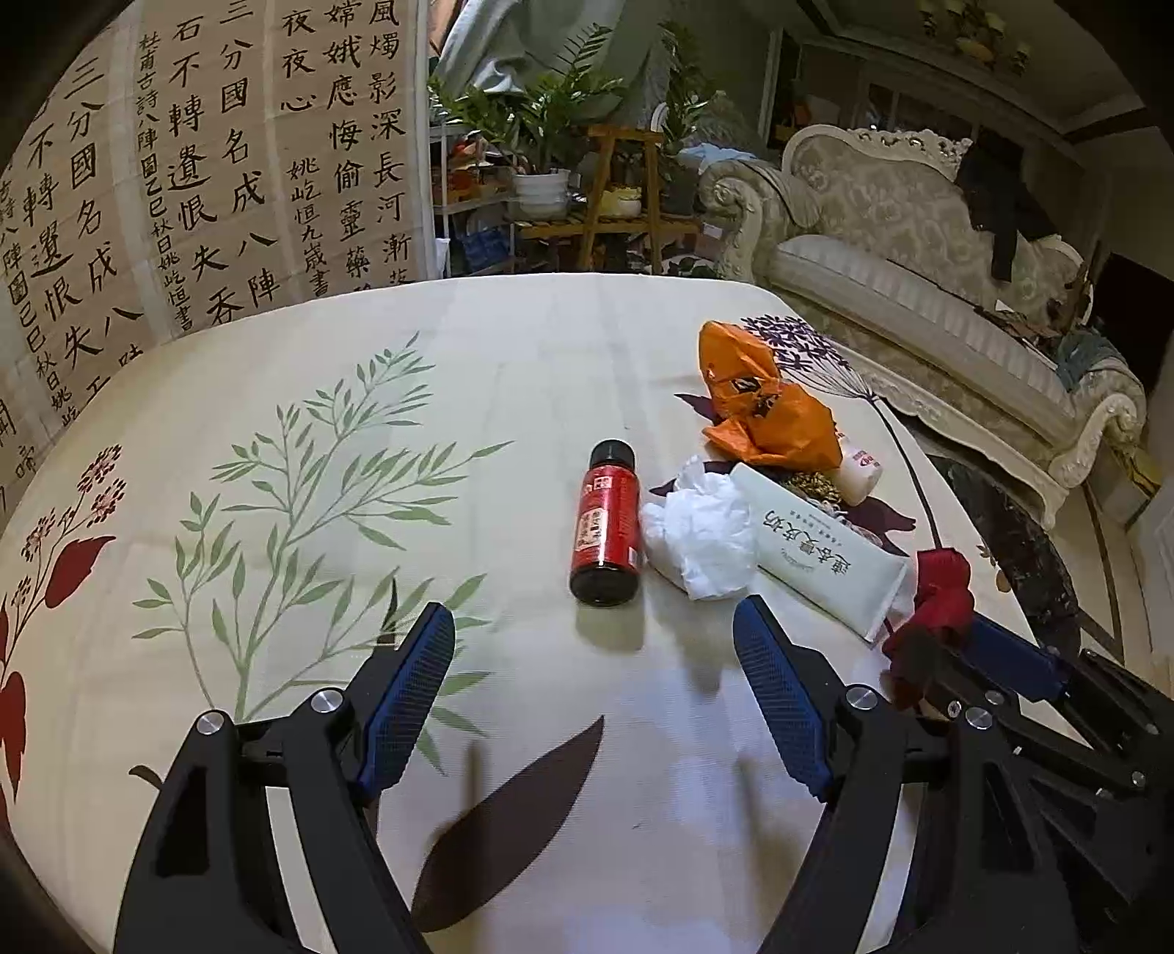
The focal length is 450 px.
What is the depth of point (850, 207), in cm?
143.9
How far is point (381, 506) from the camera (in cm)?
18.3
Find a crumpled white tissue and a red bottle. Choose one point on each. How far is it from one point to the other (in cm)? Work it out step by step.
Crumpled white tissue: at (698, 535), depth ≈ 14.0 cm
Red bottle: at (608, 525), depth ≈ 15.6 cm
Gap across the image ≈ 2.8 cm
Depth gap = 15.6 - 14.0 = 1.6 cm
Distance = √(gap across the image² + depth gap²) = √(2.8² + 1.6²) = 3.2 cm
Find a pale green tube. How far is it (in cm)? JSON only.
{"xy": [815, 557], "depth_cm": 16.1}
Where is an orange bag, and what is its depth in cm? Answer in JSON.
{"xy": [771, 410], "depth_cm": 18.5}
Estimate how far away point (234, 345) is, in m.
0.295
